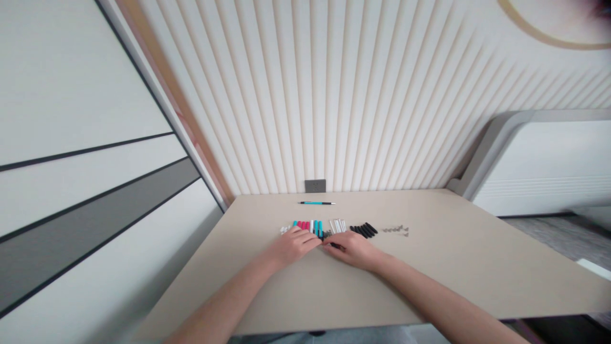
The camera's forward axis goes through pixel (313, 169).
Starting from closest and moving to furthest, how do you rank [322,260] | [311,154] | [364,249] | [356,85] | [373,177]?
[364,249], [322,260], [356,85], [311,154], [373,177]

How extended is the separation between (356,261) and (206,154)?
1.984ft

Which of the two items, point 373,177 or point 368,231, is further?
point 373,177

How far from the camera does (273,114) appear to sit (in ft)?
1.493

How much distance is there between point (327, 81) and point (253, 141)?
320 mm

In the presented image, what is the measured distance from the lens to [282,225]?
477 mm

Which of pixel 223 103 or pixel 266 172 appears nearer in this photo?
pixel 223 103

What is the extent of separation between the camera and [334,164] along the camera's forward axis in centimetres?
58.0

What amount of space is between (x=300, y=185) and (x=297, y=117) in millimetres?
348

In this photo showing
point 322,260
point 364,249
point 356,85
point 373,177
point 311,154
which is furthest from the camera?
point 373,177

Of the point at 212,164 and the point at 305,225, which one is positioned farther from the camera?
the point at 212,164

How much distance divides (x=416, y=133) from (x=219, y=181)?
2.557ft

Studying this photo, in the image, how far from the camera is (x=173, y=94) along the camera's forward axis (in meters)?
0.400

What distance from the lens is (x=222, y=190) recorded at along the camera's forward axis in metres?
0.632

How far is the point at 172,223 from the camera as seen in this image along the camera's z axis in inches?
20.04

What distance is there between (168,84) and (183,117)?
0.102 m

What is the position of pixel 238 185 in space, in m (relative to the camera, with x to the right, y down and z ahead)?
(-0.312, 0.089, 0.628)

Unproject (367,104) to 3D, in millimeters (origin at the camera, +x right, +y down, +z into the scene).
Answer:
(162, -257, 453)

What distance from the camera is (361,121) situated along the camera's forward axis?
1.595ft

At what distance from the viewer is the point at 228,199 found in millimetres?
676

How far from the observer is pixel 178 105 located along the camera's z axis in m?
0.418

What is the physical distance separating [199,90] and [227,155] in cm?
25.0

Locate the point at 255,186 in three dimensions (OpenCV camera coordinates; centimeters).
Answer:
(-24.1, 9.8, 63.4)
